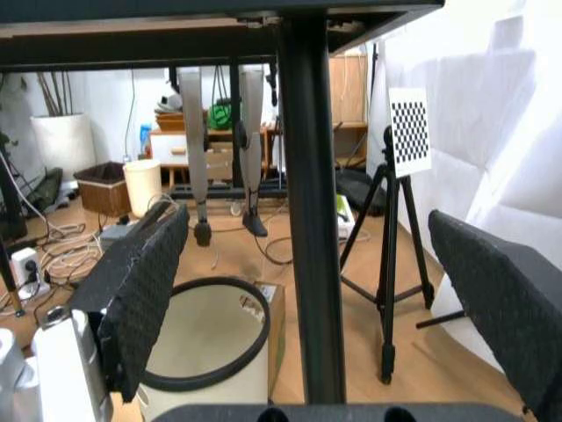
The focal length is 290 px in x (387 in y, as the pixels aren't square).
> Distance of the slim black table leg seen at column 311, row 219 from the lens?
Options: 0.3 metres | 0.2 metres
0.3 metres
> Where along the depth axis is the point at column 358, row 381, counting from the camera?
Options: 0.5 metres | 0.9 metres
0.9 metres
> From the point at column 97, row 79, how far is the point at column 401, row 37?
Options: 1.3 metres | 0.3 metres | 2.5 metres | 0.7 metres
2.5 metres
